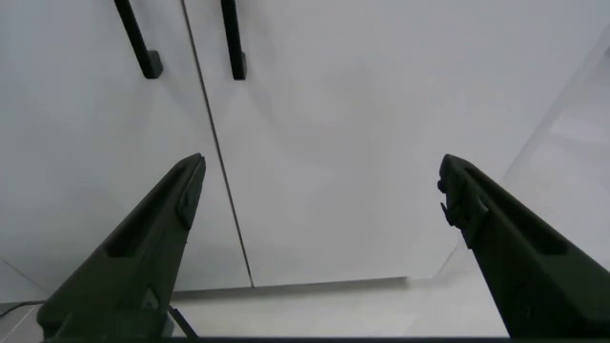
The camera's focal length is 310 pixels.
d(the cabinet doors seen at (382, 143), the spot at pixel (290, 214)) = 6.9 in
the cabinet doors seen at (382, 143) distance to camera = 14.9 in
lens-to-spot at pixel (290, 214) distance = 18.3 in
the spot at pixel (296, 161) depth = 15.4 in
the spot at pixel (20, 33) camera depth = 10.7 in
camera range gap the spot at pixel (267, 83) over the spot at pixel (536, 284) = 9.6 in
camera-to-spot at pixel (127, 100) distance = 12.7 in
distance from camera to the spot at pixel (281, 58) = 11.8 in
